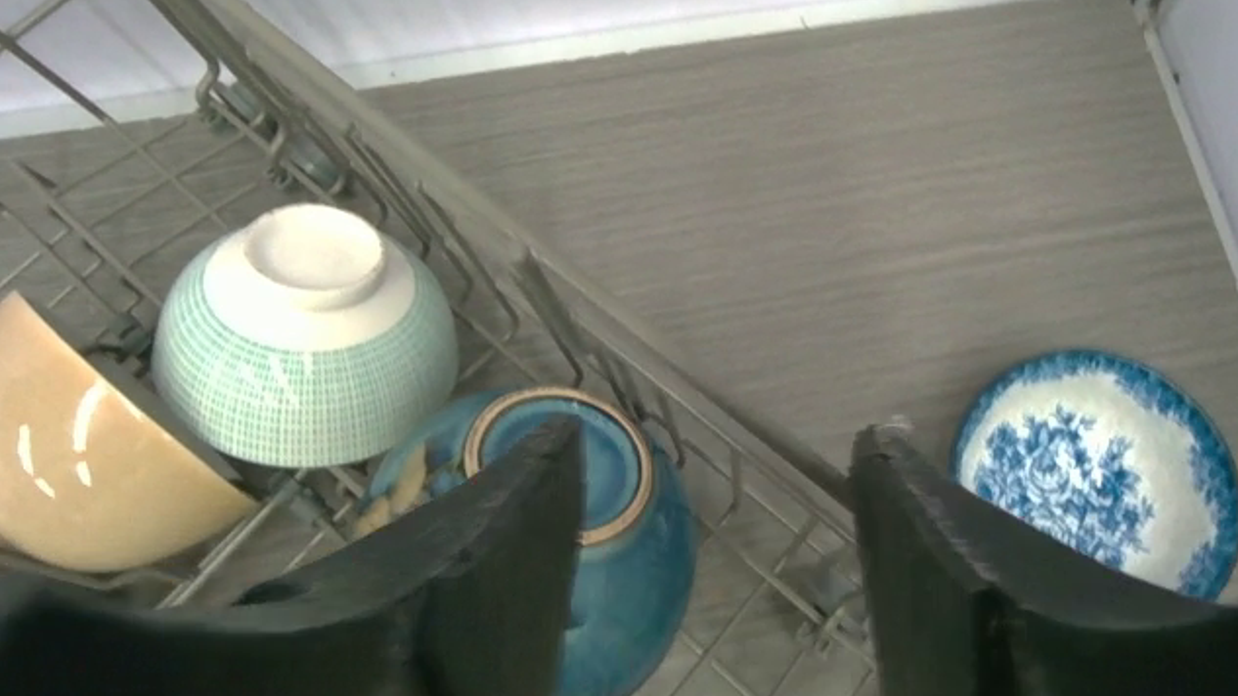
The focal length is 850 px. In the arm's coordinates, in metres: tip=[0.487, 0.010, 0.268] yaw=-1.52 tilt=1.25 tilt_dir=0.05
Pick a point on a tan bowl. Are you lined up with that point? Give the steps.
Tan bowl: at (67, 470)
Going straight down, the gripper lands at: (723, 581)
Error right in the picture ~ -0.218 m
Error up in the picture ~ 0.024 m
Picture right, in the arm's axes = (cos(yaw), sin(yaw)) = (cos(-1.52), sin(-1.52)) = (0.051, -0.999)
Picture up, in the arm's axes = (-sin(yaw), cos(yaw)) = (0.999, 0.051)
Move = error right * picture right + error up * picture up = -0.218 * (0.051, -0.999) + 0.024 * (0.999, 0.051) = (0.013, 0.219) m
Target = tip + move = (0.487, 0.010) + (0.013, 0.219) = (0.500, 0.229) m
Length of the move = sqrt(0.013**2 + 0.219**2) = 0.219 m
Lined up (within 0.02 m)? 0.219 >= 0.02, so no
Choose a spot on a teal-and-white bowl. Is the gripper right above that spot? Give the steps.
Teal-and-white bowl: at (302, 366)
Going straight down, the gripper lands at: (723, 581)
Error right in the picture ~ -0.148 m
Error up in the picture ~ 0.063 m
Picture right, in the arm's axes = (cos(yaw), sin(yaw)) = (cos(-1.52), sin(-1.52)) = (0.051, -0.999)
Picture up, in the arm's axes = (-sin(yaw), cos(yaw)) = (0.999, 0.051)
Move = error right * picture right + error up * picture up = -0.148 * (0.051, -0.999) + 0.063 * (0.999, 0.051) = (0.055, 0.151) m
Target = tip + move = (0.487, 0.010) + (0.055, 0.151) = (0.542, 0.161) m
Length of the move = sqrt(0.055**2 + 0.151**2) = 0.161 m
Lined up (within 0.02 m)? 0.161 >= 0.02, so no
